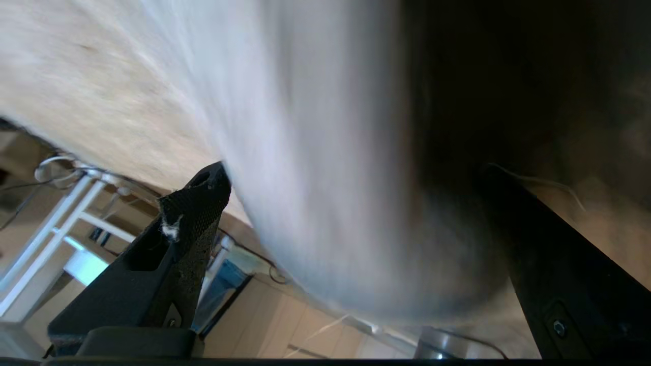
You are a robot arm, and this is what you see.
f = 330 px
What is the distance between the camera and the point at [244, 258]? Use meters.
Looks like 1.47 m.
